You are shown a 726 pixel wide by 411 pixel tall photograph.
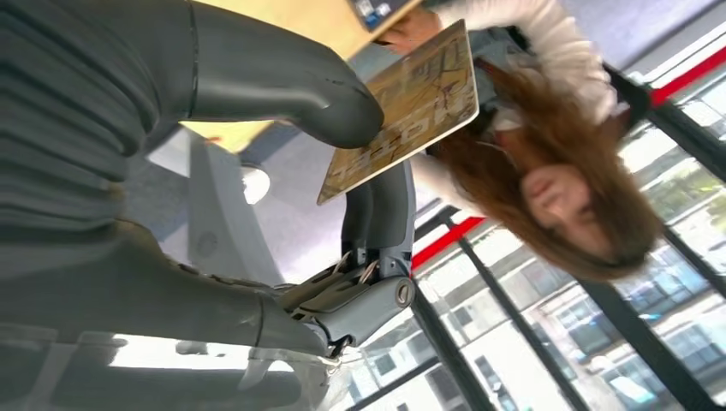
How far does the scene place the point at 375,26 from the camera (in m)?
0.623

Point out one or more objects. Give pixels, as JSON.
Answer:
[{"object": "card", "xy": [402, 109]}]
